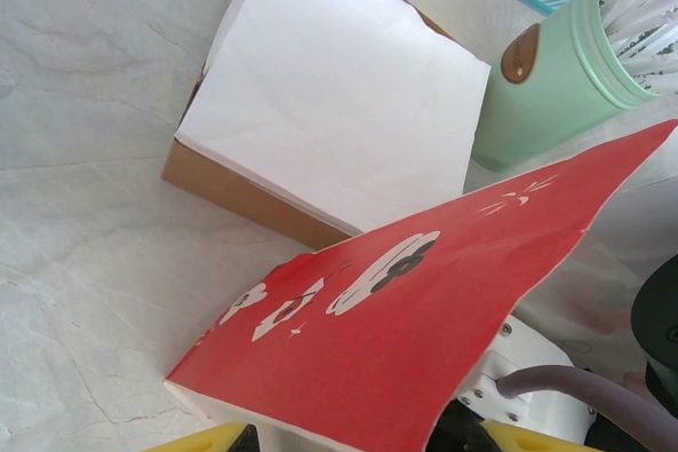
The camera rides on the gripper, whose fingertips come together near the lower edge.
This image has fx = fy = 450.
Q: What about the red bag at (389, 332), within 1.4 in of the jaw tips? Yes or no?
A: yes
